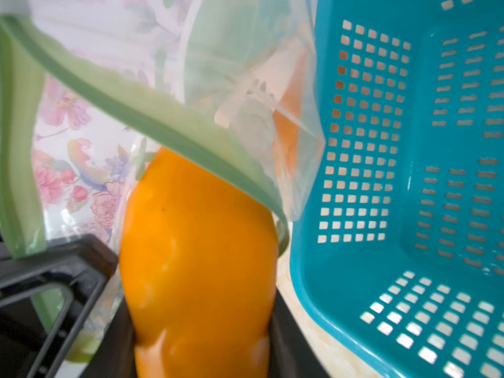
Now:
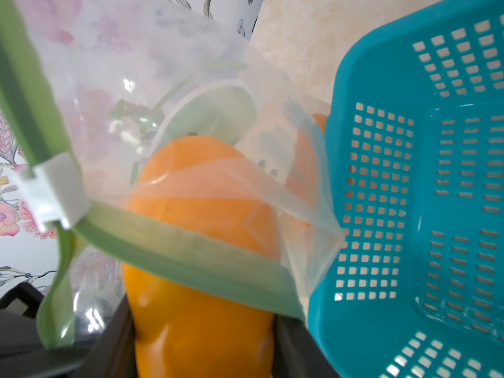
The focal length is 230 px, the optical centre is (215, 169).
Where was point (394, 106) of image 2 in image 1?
[389, 26]
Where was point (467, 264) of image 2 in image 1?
[462, 197]
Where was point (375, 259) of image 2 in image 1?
[363, 199]
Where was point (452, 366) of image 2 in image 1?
[440, 300]
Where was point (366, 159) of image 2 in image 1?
[355, 88]
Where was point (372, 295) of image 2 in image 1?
[359, 237]
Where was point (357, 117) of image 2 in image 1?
[344, 38]
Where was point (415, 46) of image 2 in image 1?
out of view
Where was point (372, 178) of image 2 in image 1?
[361, 110]
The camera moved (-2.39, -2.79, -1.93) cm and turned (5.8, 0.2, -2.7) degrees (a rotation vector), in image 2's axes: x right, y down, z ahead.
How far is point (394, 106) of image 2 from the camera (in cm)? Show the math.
Match in image 1: (389, 26)
Lens distortion: small, but non-square pixels can throw off triangulation
Depth by eye ≈ 21.7 cm
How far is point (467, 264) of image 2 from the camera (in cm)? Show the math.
Match in image 1: (462, 197)
Lens distortion: small, but non-square pixels can throw off triangulation
Depth by eye ≈ 19.4 cm
